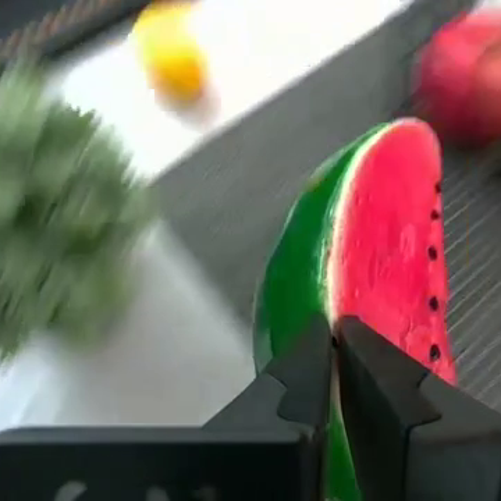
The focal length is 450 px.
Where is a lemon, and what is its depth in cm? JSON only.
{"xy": [171, 56], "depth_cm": 30.9}
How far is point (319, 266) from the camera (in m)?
0.101
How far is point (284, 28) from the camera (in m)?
0.360
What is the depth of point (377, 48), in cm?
34.7
